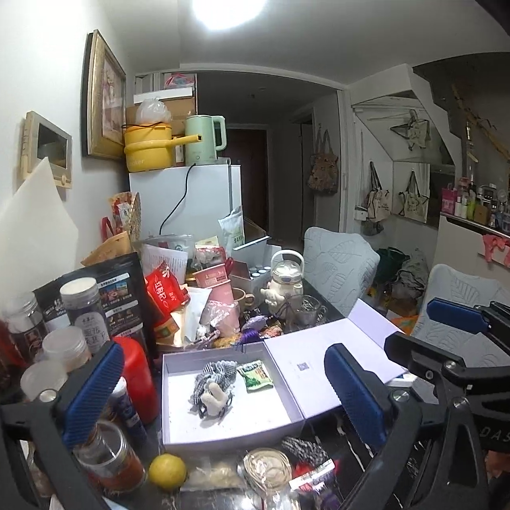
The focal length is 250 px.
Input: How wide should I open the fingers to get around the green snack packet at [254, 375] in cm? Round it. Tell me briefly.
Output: About 5 cm.
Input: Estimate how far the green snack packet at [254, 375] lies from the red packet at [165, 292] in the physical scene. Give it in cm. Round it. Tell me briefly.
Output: Roughly 30 cm.
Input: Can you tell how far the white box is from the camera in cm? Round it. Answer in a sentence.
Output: Its depth is about 39 cm.
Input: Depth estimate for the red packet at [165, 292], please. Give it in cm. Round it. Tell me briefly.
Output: Maybe 61 cm.
